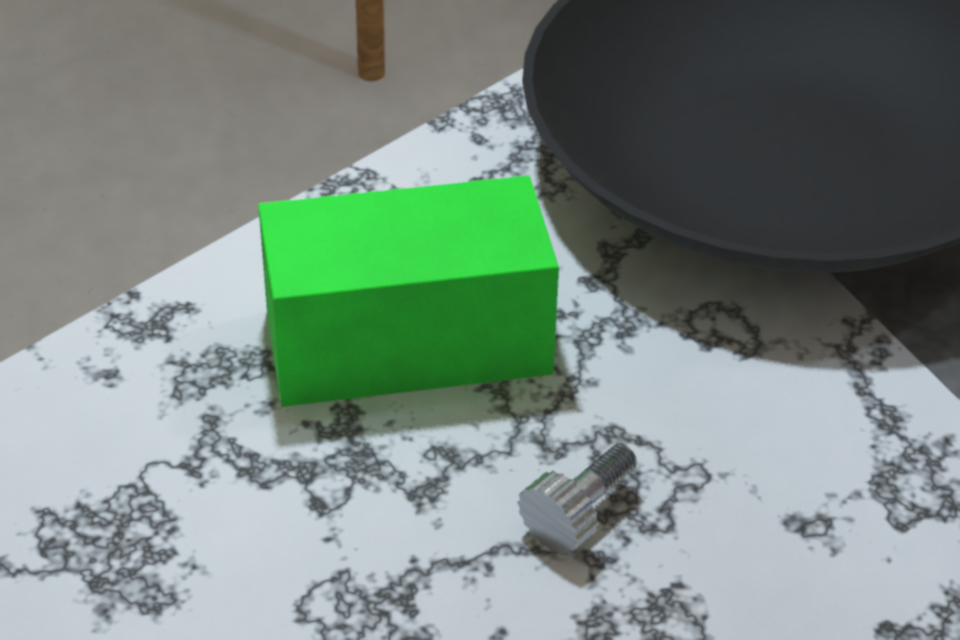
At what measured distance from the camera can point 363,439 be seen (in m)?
0.51

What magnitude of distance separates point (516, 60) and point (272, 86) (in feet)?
0.83

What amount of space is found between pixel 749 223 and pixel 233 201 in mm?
1348

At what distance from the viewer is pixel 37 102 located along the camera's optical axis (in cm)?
198.4

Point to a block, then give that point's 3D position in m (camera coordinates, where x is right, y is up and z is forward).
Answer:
(408, 289), at (-0.018, 0.008, 0.497)

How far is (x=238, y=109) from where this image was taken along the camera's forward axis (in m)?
1.98

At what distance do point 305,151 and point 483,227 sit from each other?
1.44m

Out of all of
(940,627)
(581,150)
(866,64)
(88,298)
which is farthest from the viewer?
(88,298)

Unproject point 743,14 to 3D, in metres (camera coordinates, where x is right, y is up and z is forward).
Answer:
(0.083, 0.097, 0.627)

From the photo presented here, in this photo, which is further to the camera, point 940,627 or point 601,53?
point 601,53

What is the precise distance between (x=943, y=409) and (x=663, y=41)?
0.531 ft

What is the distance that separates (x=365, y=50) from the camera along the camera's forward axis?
199.4 cm

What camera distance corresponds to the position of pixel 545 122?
559 millimetres

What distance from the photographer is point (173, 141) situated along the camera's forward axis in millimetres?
1942

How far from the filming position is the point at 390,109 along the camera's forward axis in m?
1.99

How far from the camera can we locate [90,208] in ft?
6.12

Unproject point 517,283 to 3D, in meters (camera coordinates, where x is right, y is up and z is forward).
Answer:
(0.010, 0.009, 0.502)

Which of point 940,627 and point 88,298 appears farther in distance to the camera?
point 88,298
